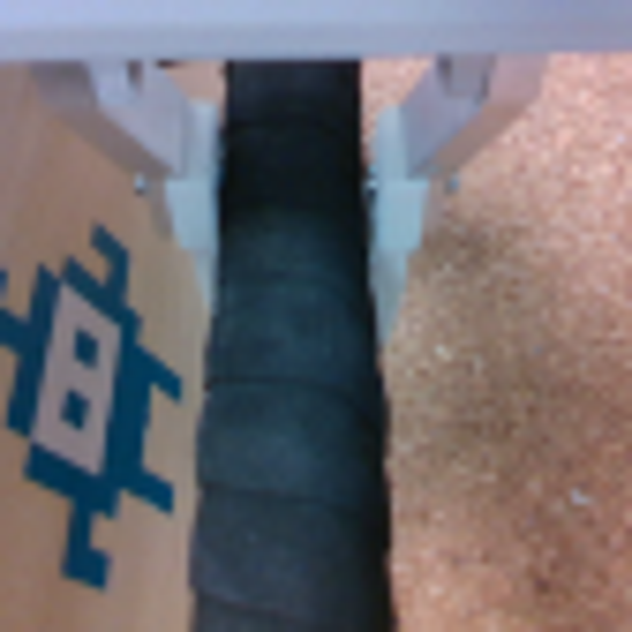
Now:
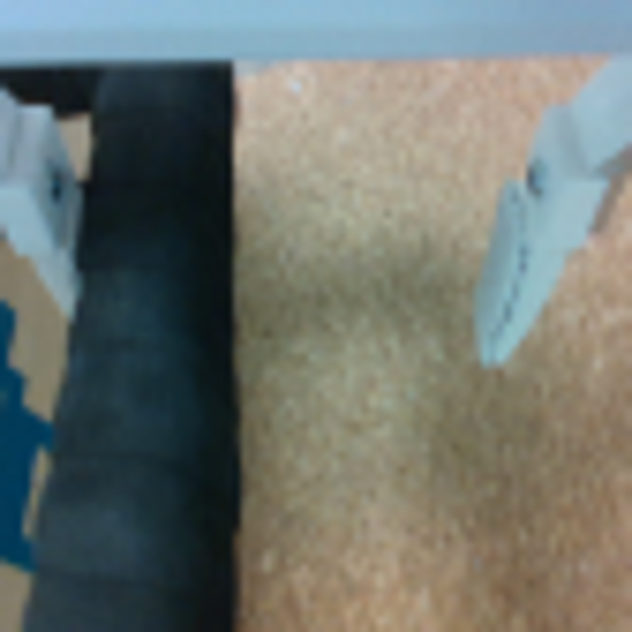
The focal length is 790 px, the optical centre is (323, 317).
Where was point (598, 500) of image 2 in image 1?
out of view
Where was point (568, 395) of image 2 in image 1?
out of view
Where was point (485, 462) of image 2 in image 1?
out of view
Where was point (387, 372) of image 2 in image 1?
out of view
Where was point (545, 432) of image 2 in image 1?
out of view
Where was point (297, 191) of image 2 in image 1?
out of view
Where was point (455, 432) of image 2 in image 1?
out of view
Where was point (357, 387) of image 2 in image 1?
out of view
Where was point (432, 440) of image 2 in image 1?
out of view
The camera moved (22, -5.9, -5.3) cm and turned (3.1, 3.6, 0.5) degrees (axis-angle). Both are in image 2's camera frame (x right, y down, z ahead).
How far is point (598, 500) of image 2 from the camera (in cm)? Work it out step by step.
In image 1: out of view, so can't triangulate
Depth by eye ~ 24.7 cm
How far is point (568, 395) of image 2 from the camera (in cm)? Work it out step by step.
In image 1: out of view, so can't triangulate
Depth by eye ~ 26.8 cm
